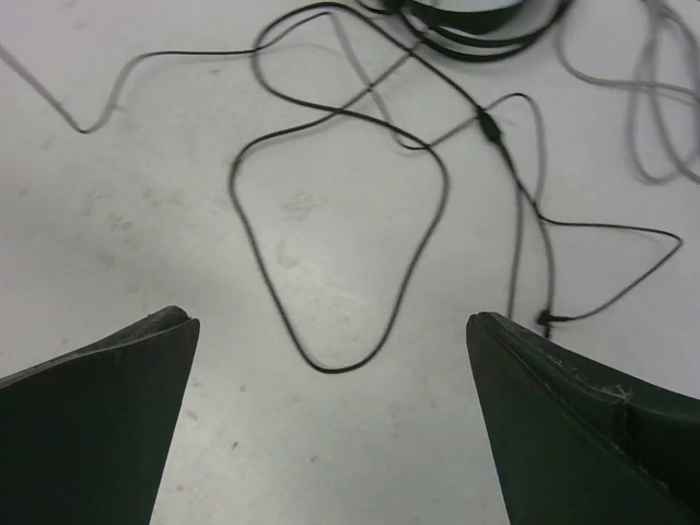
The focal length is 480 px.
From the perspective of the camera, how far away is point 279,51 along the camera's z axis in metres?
0.432

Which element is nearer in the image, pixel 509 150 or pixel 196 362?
pixel 196 362

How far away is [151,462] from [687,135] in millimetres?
483

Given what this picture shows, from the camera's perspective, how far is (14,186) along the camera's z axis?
0.406 metres

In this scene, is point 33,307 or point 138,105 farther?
point 138,105

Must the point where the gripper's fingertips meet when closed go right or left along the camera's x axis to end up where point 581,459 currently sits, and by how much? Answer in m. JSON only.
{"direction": "right", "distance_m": 0.046}

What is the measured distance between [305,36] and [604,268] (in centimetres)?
33.1

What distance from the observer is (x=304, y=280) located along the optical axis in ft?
1.281

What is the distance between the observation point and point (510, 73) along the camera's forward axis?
1.403ft

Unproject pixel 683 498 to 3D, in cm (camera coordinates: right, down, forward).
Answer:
(4.3, 3.0, 6.1)

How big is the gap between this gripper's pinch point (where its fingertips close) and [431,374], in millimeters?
247

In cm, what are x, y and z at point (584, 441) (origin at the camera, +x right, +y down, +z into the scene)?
(4.0, 3.1, 8.2)

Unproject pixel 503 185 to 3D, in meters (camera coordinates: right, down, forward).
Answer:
(0.131, -0.066, 0.407)

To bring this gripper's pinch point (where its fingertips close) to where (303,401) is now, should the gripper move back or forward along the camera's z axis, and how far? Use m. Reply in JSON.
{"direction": "forward", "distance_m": 0.222}

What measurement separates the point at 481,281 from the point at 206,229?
0.234 m

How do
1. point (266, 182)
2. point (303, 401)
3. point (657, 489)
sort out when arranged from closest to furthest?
point (657, 489)
point (303, 401)
point (266, 182)

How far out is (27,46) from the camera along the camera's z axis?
0.434 metres

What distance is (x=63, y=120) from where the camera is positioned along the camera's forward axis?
1.375ft

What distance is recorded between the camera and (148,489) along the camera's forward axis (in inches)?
4.49

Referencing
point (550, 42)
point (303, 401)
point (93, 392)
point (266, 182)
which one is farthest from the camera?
point (550, 42)

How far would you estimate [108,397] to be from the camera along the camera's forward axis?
0.094 meters

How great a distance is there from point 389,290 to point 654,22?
0.351 m

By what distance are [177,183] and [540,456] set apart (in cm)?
37.8

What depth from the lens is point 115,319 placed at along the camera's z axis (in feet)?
1.258

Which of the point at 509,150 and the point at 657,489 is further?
the point at 509,150

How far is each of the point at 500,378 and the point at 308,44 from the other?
0.395 meters

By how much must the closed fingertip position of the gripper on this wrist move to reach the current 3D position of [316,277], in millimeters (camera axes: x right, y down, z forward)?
(-21, -6, 242)
